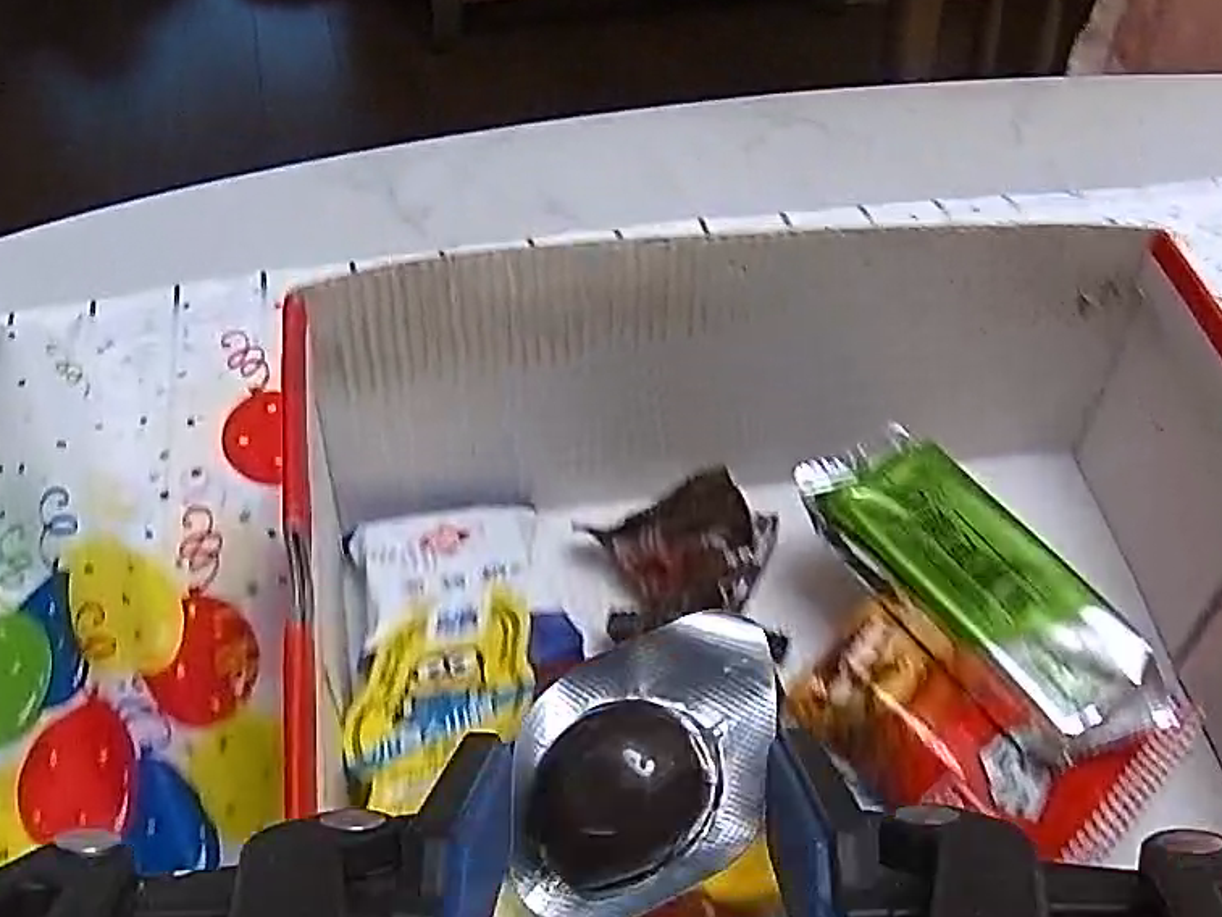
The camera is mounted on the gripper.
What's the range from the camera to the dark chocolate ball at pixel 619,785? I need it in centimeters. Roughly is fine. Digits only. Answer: 14
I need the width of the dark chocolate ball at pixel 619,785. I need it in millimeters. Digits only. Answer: 24
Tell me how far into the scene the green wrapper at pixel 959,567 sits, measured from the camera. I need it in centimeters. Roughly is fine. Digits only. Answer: 35
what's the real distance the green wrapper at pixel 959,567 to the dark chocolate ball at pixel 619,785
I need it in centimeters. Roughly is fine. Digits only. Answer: 23
